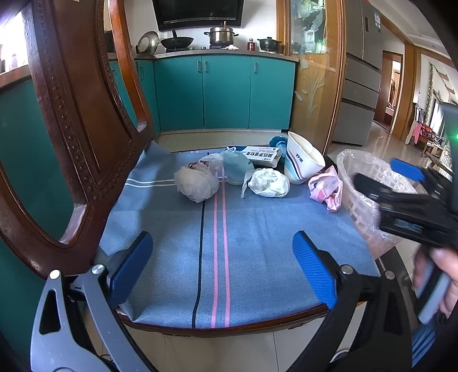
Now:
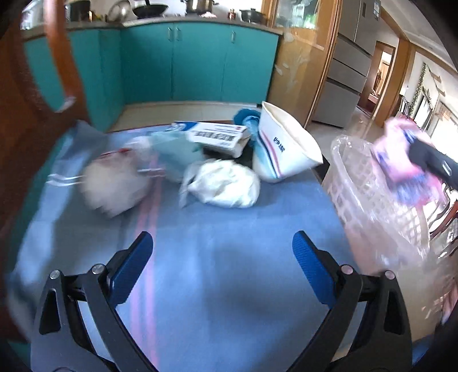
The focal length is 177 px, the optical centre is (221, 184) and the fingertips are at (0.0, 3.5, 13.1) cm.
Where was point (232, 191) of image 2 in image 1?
[273, 186]
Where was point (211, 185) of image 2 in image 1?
[261, 183]
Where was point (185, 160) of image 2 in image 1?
[244, 168]
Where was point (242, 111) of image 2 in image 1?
[275, 138]
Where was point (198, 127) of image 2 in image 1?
[247, 149]
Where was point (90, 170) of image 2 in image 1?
[182, 172]
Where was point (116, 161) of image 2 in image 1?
[202, 167]
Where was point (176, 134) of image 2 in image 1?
[237, 153]
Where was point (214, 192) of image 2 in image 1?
[263, 187]
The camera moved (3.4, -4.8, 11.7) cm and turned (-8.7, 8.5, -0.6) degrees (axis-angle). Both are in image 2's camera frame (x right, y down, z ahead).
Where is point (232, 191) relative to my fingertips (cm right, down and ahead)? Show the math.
Match in image 1: (273, 186)
Lens distortion: small
Without the rotation = (273, 186) rotated by (8.7, -8.5, 0.6) degrees = (246, 160)
Shift in y = 160 − 191 = -31 px
Pixels from centre = 160 − 184 = -24 px
Depth = (focal length × move down − pixels from centre × move ahead) ÷ shift = (177 × (-4.8) − (-24) × 11.7) ÷ (-31) = (-849.6 − (-280.8)) ÷ (-31) = -568.8 ÷ (-31) = 18.3 cm
Right of the camera = (x − centre x) × depth ÷ focal length = (232 − 221) × 18.3 ÷ 177 = 1.1 cm
Down from the camera = (y − centre y) × depth ÷ focal length = (191 − 184) × 18.3 ÷ 177 = 0.7 cm
From the fingertips = (right, down, depth) − fingertips = (1.1, 0.7, 18.3) − (0.0, 3.5, 13.1) = (1.1, -2.8, 5.2) cm
If I closed now, would that point be between the fingertips? no
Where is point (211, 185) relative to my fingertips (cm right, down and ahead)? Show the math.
Match in image 1: (261, 183)
Lens distortion: small
Without the rotation = (261, 183) rotated by (8.7, -8.5, 0.6) degrees = (235, 156)
Shift in y = 156 − 185 = -29 px
Pixels from centre = 156 − 184 = -28 px
Depth = (focal length × move down − pixels from centre × move ahead) ÷ shift = (177 × (-4.8) − (-28) × 11.7) ÷ (-29) = (-849.6 − (-327.6)) ÷ (-29) = -522 ÷ (-29) = 18.0 cm
Right of the camera = (x − centre x) × depth ÷ focal length = (211 − 221) × 18.0 ÷ 177 = -1.0 cm
Down from the camera = (y − centre y) × depth ÷ focal length = (185 − 184) × 18.0 ÷ 177 = 0.1 cm
From the fingertips = (right, down, depth) − fingertips = (-1.0, 0.1, 18.0) − (0.0, 3.5, 13.1) = (-1.0, -3.4, 4.9) cm
If I closed now, would that point be between the fingertips? no
